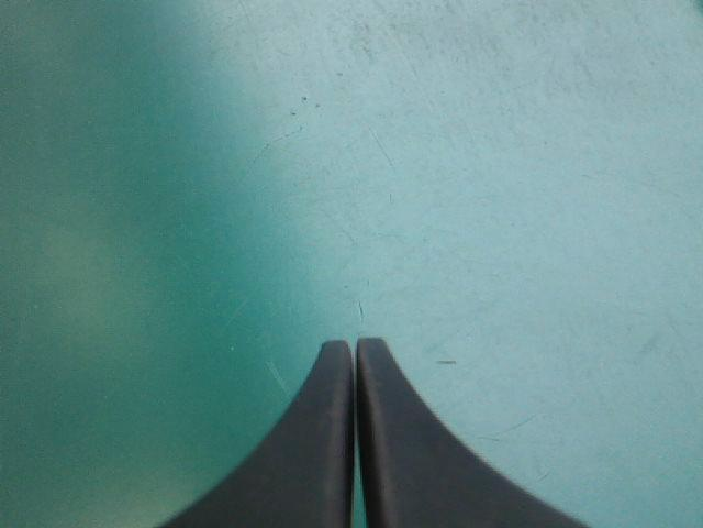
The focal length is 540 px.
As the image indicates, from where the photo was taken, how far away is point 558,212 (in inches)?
11.87

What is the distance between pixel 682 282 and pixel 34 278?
1.131ft

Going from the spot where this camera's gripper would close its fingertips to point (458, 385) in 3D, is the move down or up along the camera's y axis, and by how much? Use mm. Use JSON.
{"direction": "down", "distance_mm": 40}

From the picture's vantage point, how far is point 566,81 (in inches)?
13.37

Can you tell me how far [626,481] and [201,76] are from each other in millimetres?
327

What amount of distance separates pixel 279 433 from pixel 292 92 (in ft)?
0.96

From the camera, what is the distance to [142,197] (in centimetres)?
32.1

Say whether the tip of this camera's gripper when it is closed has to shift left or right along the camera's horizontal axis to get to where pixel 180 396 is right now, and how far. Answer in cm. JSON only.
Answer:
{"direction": "left", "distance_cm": 8.4}

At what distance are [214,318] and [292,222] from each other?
67 mm

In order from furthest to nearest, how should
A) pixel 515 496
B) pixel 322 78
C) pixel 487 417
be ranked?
pixel 322 78 > pixel 487 417 > pixel 515 496

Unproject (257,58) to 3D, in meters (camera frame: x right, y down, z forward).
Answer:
(-0.059, -0.118, 0.361)

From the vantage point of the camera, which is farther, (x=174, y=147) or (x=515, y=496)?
(x=174, y=147)

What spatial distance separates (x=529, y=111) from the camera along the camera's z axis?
0.33 meters

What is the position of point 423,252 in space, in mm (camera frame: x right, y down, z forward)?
(41, 8, 295)

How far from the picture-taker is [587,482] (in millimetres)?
244

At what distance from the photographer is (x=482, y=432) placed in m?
0.26

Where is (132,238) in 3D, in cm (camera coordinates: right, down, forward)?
(-12.2, 0.1, 31.0)

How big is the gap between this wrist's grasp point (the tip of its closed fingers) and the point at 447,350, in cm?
16.1

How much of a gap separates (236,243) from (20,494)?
15.5 centimetres

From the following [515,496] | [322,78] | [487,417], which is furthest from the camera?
[322,78]

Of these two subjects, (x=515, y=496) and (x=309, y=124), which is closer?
(x=515, y=496)

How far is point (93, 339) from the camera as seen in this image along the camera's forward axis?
0.935 feet

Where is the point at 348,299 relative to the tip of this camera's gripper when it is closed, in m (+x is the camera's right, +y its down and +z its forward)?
(-0.001, 0.002, 0.165)

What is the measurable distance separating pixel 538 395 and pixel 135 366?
7.85 inches

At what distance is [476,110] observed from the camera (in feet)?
1.09

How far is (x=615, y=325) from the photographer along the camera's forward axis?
274 millimetres

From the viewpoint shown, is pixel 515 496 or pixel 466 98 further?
pixel 466 98
